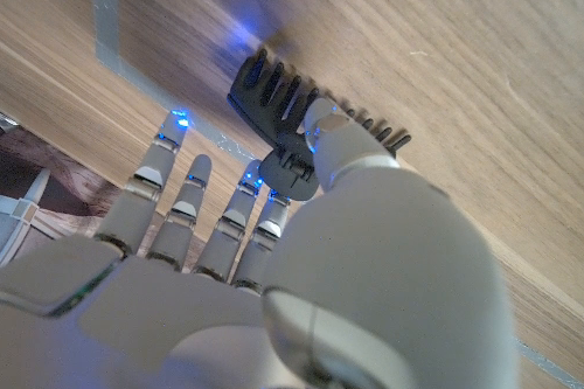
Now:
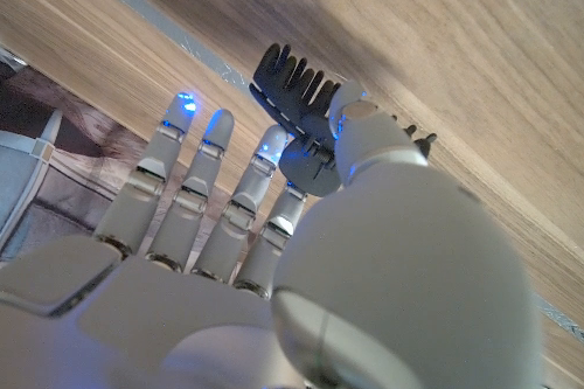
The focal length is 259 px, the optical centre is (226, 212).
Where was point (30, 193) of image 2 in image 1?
[6, 257]
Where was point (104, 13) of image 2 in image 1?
[99, 83]
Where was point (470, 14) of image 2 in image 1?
[472, 101]
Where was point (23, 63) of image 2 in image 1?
[15, 124]
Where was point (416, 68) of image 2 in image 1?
[418, 146]
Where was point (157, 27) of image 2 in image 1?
[152, 98]
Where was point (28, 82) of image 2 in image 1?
[17, 142]
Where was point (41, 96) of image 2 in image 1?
[29, 155]
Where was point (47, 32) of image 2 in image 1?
[40, 97]
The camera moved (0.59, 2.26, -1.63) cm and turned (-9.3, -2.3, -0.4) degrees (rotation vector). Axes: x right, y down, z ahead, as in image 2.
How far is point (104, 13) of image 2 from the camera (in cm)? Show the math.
Same point in image 1: (99, 83)
Lens distortion: small, but non-square pixels can throw off triangulation
Estimated depth: about 25.2 cm
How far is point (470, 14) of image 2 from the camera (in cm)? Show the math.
Same point in image 1: (472, 101)
Lens distortion: small, but non-square pixels can throw off triangulation
Estimated depth: about 13.5 cm
